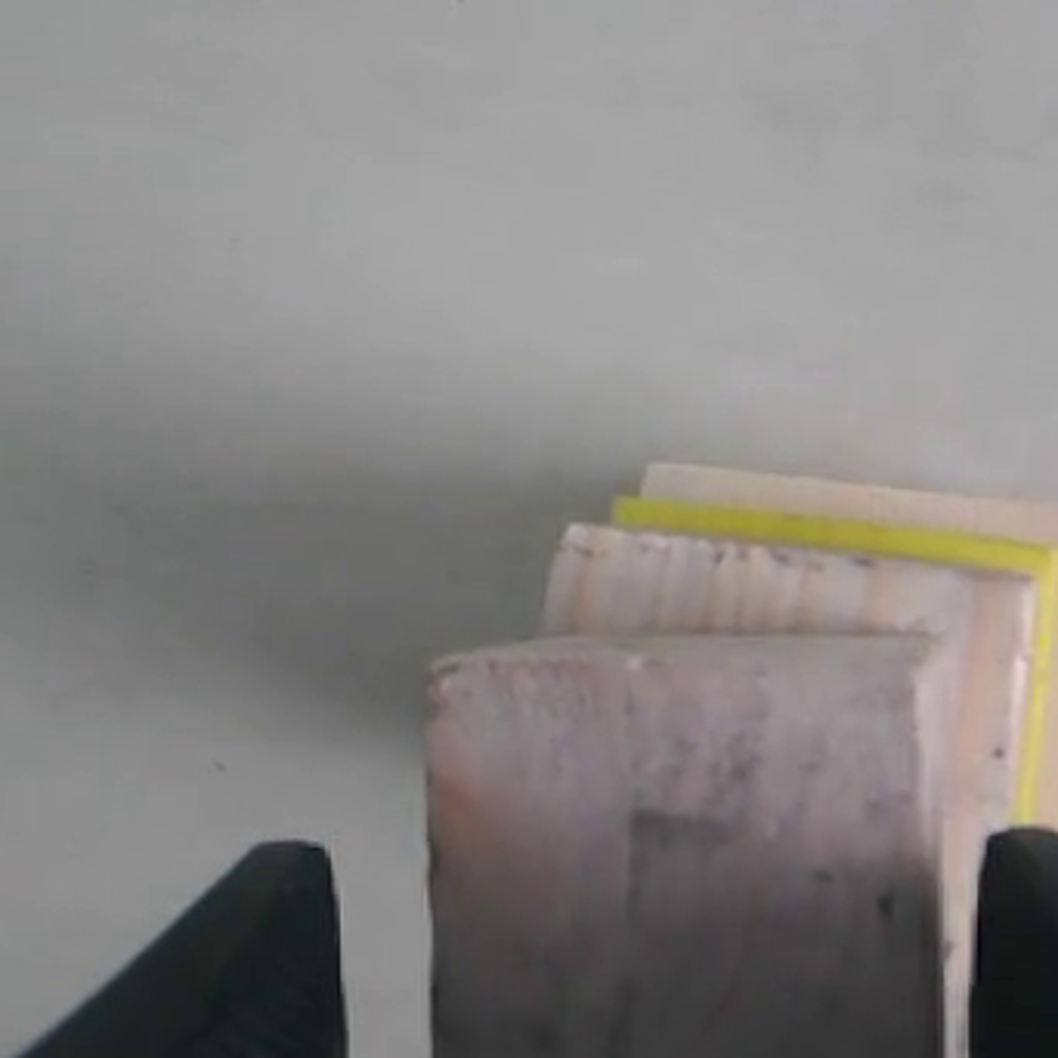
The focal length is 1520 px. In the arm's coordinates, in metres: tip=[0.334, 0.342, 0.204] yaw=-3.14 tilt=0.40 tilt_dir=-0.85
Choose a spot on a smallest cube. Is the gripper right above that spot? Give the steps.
Smallest cube: pixel (688, 911)
Going straight down, the gripper lands at: (659, 955)
Error right in the image: about 0.002 m
Error up in the image: about 0.003 m
Image right, in the arm's axes = (cos(yaw), sin(yaw)) = (cos(-3.14), sin(-3.14)) = (-1.000, -0.002)
Image up, in the arm's axes = (-sin(yaw), cos(yaw)) = (0.002, -1.000)
Move = error right * image right + error up * image up = 0.002 * (-1.000, -0.002) + 0.003 * (0.002, -1.000) = (-0.002, -0.003) m
Target = tip + move = (0.334, 0.342) + (-0.002, -0.003) = (0.332, 0.339) m
Distance to move = sqrt((-0.002)^2 + (-0.003)^2) = 0.004 m
Lined up (within 0.02 m)? 0.004 < 0.02, so yes
